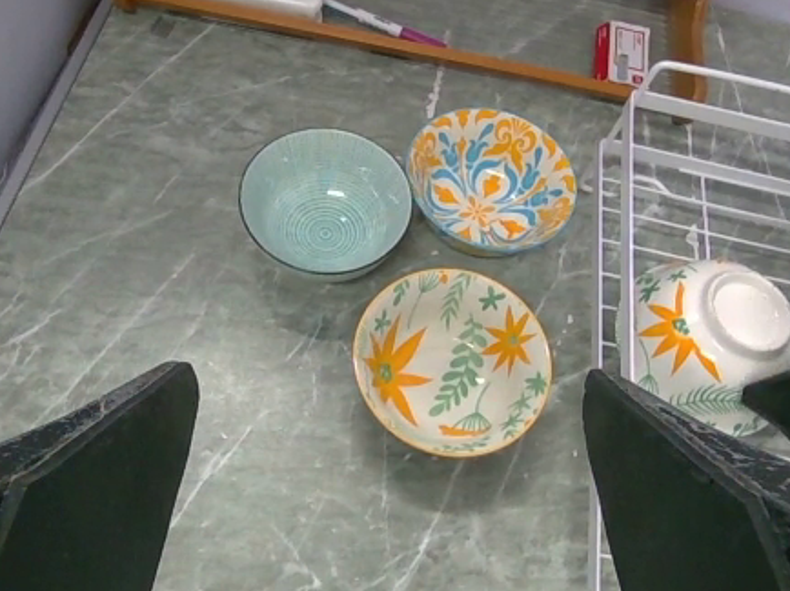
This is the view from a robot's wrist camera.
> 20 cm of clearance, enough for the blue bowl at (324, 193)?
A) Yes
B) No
A) Yes
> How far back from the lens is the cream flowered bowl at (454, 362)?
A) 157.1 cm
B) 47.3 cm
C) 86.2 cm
B) 47.3 cm
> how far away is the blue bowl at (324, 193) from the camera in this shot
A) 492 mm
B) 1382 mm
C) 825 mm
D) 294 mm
A) 492 mm
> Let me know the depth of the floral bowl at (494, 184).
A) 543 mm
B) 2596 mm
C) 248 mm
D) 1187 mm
A) 543 mm
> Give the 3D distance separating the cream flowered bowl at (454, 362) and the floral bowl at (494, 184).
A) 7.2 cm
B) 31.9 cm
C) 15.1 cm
C) 15.1 cm
